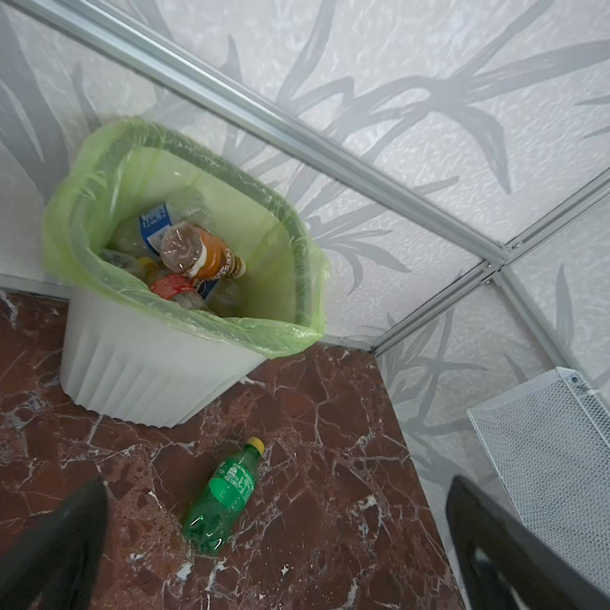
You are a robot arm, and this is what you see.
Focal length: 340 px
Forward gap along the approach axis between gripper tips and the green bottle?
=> 231 mm.
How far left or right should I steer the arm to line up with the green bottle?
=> 78 mm to the left.
